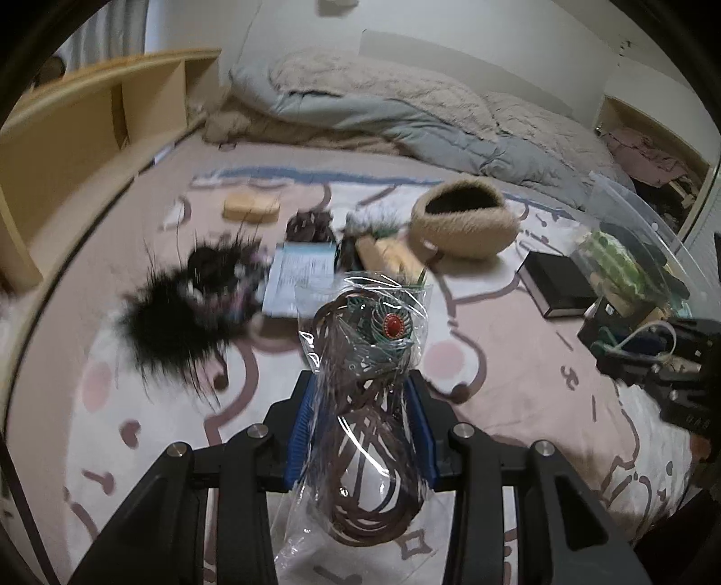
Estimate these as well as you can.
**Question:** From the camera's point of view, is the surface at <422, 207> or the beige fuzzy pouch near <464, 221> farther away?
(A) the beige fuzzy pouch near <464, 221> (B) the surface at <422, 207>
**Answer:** B

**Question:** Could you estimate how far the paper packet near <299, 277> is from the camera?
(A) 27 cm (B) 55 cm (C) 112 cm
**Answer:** A

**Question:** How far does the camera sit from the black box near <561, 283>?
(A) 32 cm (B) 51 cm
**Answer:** A

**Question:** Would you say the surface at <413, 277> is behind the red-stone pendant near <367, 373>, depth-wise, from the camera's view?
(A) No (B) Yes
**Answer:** B

